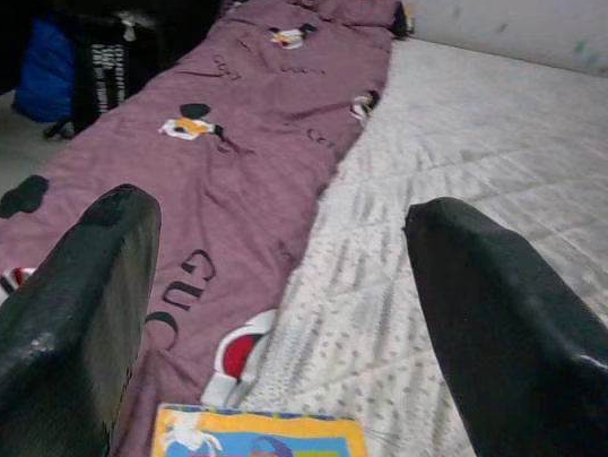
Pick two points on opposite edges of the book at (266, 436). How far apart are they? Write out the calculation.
Actual size ≈ 18.6 cm
Endpoints: (155, 436), (363, 436)
Size in pixels = 363 − 155 = 208 px
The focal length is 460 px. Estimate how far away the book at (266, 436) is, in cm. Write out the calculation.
Distance from the camera = focal length × actual size / size in pixels = 460 × 18.6 / 208 = 41.1 cm
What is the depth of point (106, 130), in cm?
77.1
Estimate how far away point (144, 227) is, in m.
0.087
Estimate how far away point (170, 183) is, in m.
0.668
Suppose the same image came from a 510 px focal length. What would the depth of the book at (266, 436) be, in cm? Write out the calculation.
Distance from the camera = focal length × actual size / size in pixels = 510 × 18.6 / 208 = 45.6 cm
